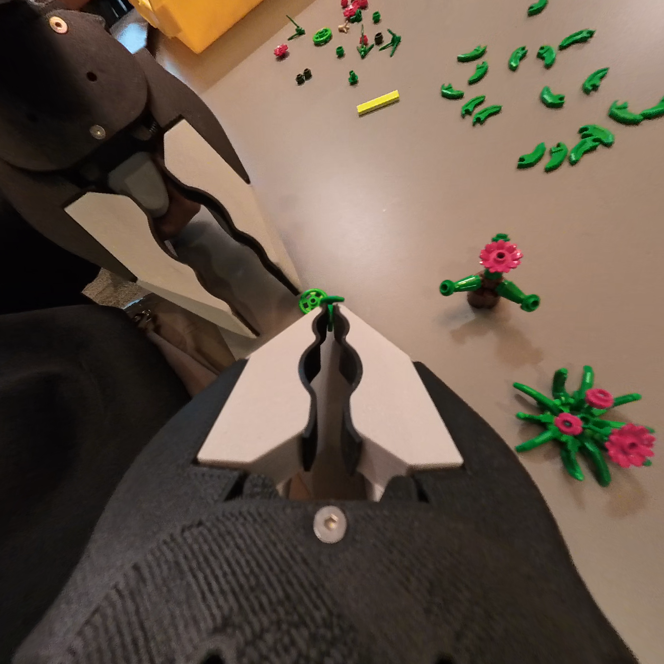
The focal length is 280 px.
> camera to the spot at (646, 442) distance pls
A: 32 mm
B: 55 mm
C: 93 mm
C
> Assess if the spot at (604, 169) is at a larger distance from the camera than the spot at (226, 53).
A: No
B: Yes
A
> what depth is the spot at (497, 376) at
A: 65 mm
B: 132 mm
B
